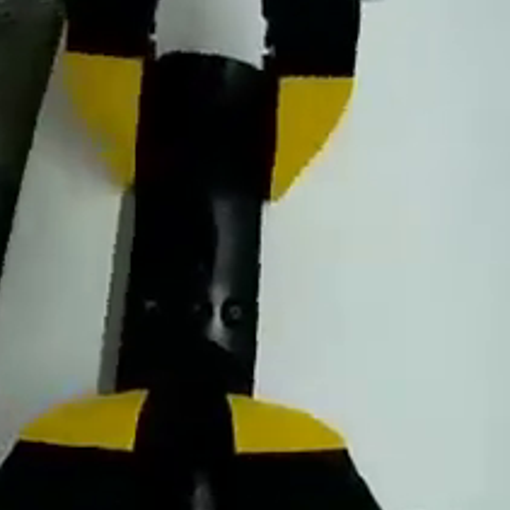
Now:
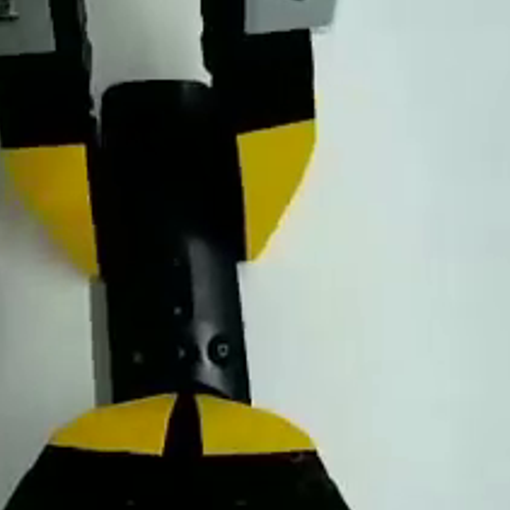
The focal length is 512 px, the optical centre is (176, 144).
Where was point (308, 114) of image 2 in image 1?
[347, 72]
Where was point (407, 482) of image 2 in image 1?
[392, 455]
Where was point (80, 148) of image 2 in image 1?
[138, 63]
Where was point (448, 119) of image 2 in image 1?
[476, 120]
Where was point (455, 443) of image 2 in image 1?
[444, 426]
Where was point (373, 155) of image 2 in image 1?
[402, 137]
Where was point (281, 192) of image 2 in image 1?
[311, 140]
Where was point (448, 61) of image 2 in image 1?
[483, 70]
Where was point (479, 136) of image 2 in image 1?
[503, 141]
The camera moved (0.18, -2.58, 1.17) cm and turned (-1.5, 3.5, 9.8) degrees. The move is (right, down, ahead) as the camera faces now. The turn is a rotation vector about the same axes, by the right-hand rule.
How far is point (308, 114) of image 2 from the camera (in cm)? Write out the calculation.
Match in image 1: (347, 72)
Lens distortion: too large to triangulate
Depth ≈ 12.6 cm
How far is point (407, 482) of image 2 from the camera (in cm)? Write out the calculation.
Match in image 1: (392, 455)
Lens distortion: too large to triangulate
Depth ≈ 12.8 cm
